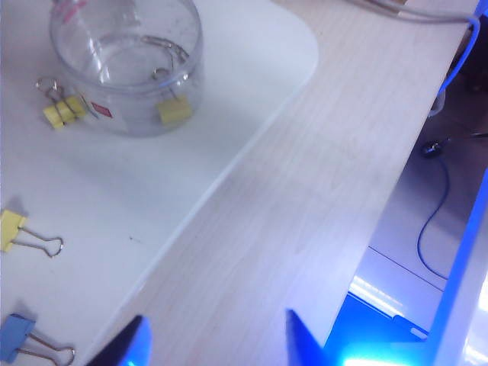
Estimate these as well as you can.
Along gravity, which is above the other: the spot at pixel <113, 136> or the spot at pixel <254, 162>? the spot at pixel <113, 136>
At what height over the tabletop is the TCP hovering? 21.3 cm
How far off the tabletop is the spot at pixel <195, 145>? 5.8 cm
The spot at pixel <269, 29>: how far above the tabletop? 5.8 cm
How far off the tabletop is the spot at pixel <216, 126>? 5.7 cm
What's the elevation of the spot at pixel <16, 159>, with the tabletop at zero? 5.7 cm
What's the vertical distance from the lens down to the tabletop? 31.6 cm
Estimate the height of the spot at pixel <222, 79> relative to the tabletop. 5.8 cm
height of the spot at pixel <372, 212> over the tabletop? 0.0 cm
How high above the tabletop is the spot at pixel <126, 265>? 5.7 cm
